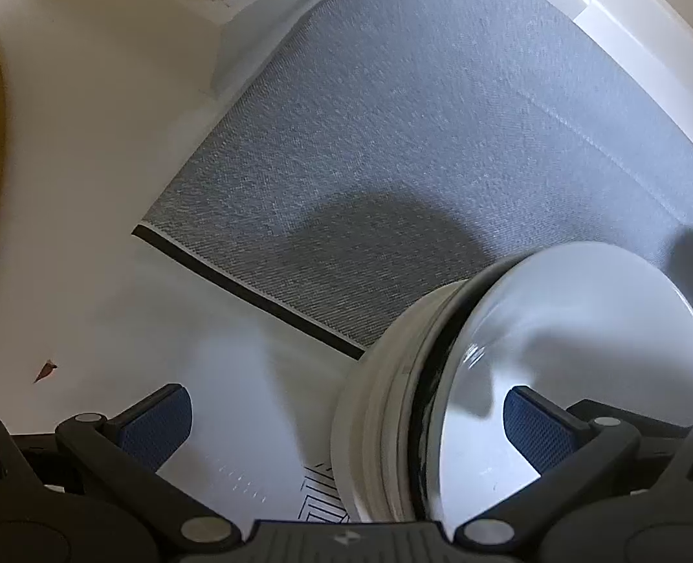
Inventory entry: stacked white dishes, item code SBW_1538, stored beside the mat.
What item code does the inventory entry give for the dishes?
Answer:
SBW_1538
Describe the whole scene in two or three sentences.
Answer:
A stack of white dishes stands at the lower right on a pale surface, next to a grey textured mat with a dark stripe along one edge. A small reddish scrap lies on the pale surface at the left. Two black gripper fingers with dark blue pads reach in from the bottom of the view.
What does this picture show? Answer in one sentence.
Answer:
It shows a gripper above a stack of white dishes beside a grey mat on a pale surface.
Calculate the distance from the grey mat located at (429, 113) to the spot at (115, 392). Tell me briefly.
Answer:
About 0.203 meters, straight-line.
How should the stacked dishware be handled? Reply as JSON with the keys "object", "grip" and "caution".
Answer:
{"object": "stack of white dishes", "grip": "hold the rim of the top dish gently but firmly and lift it slowly", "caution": "avoid knocking or tipping the stack, as the dishes may chip or slide"}
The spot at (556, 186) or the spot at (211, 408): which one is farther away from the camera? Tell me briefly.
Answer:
The spot at (556, 186) is further away.
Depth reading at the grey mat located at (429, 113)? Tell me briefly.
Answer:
I'd say 0.244 meters.
